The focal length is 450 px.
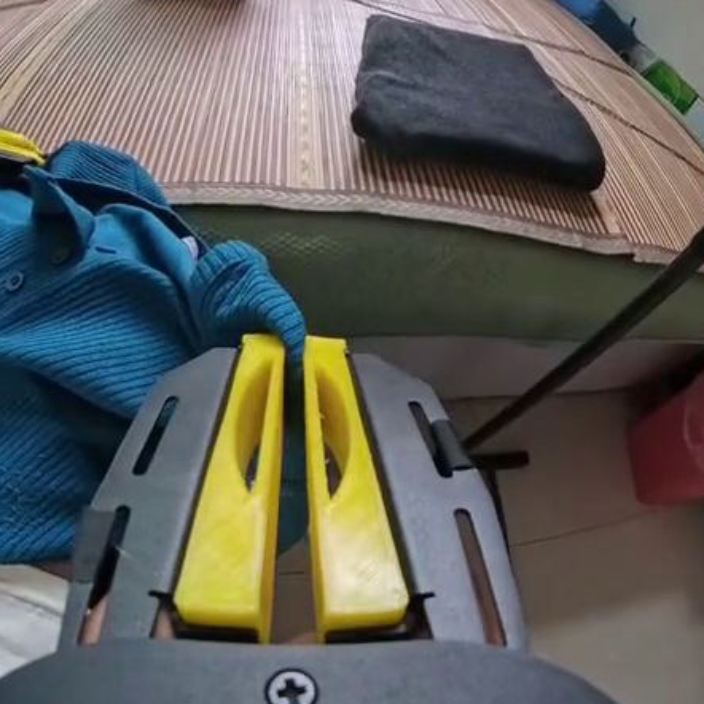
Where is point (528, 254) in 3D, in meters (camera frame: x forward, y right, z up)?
(0.461, 0.192, 0.106)

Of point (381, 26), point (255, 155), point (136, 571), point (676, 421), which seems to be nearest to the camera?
point (136, 571)

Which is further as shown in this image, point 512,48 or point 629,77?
point 629,77

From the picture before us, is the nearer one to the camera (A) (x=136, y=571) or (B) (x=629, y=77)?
(A) (x=136, y=571)

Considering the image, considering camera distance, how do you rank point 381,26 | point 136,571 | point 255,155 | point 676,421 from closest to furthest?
1. point 136,571
2. point 255,155
3. point 381,26
4. point 676,421

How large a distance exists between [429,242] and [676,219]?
16.96 inches

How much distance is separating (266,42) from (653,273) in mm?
636

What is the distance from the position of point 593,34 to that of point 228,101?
1150 mm

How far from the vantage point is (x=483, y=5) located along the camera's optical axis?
0.89 meters

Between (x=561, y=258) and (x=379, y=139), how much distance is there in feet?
0.79

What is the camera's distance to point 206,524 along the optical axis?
0.224ft

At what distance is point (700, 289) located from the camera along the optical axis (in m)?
0.53

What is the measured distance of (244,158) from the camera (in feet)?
1.41

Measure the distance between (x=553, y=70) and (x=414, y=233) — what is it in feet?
1.99

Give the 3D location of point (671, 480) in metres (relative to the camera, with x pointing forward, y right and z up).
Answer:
(0.792, 0.681, -0.265)

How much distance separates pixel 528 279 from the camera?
47.1 centimetres

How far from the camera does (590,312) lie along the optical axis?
1.653ft

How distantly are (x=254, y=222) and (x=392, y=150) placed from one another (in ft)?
0.56

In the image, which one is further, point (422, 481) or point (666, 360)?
point (666, 360)

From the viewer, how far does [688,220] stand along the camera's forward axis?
561 mm

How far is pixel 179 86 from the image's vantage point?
0.48 m

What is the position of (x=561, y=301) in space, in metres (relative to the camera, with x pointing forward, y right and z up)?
(0.489, 0.244, 0.058)

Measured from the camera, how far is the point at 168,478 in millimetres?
74
